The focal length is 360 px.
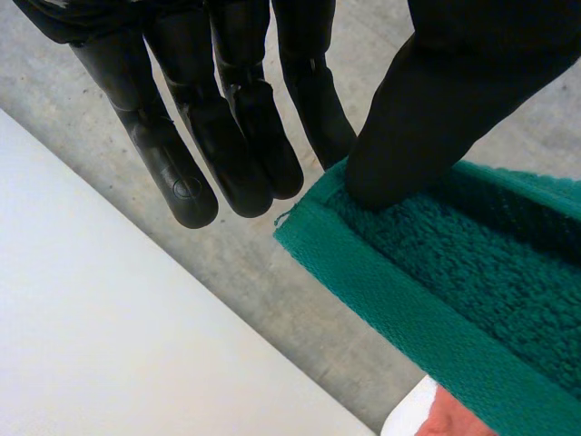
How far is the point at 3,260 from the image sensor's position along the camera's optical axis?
518 millimetres

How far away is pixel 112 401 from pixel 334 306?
0.38 metres

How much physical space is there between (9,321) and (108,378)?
0.487 feet

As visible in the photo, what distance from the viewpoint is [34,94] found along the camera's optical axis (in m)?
0.73

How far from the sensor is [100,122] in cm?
70.9

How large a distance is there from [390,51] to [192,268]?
542 mm

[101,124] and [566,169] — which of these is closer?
[566,169]

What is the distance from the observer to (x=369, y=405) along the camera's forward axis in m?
0.67

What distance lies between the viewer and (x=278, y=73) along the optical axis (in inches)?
25.56

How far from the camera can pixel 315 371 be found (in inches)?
26.62

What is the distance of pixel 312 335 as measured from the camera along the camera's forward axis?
67.2 centimetres

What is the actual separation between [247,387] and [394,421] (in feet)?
0.91

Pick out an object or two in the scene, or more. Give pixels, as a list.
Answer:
- towel [454, 301]

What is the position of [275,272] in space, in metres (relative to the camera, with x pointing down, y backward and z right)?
(0.096, -0.675, -0.030)

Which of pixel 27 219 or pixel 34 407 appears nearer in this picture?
pixel 34 407

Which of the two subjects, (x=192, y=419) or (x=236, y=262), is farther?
(x=236, y=262)

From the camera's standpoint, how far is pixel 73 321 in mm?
518

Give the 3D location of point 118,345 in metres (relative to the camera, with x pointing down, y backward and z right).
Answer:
(0.183, -0.521, -0.255)
